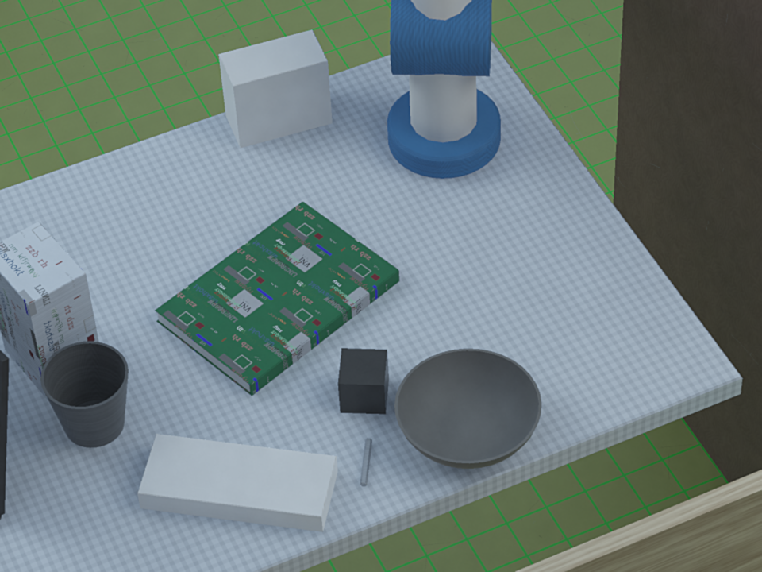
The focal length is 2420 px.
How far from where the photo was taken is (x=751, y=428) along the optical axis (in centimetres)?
310.6

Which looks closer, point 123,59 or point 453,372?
point 453,372

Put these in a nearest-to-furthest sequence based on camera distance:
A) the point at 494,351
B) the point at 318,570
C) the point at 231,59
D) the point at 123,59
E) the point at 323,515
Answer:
the point at 323,515 → the point at 494,351 → the point at 231,59 → the point at 318,570 → the point at 123,59

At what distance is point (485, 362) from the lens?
2.51 meters

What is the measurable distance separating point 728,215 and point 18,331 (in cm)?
91.7

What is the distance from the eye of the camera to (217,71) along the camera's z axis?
3814 millimetres

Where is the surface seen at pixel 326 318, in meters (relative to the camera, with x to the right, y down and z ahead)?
(-0.058, 0.035, 2.581)

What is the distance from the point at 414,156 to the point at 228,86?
0.23 meters

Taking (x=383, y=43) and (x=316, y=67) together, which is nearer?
(x=316, y=67)

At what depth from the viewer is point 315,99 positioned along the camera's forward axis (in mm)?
2766

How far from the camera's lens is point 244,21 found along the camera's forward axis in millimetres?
3889

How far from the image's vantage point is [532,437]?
2.49 meters

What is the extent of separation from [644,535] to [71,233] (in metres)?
0.81

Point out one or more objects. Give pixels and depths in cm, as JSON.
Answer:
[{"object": "box", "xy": [238, 482], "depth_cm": 243.0}]

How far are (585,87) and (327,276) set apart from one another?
123.4 centimetres

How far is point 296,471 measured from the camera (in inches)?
95.93

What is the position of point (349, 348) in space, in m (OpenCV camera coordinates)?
(-0.033, 0.065, 2.514)

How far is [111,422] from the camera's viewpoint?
2.47 m
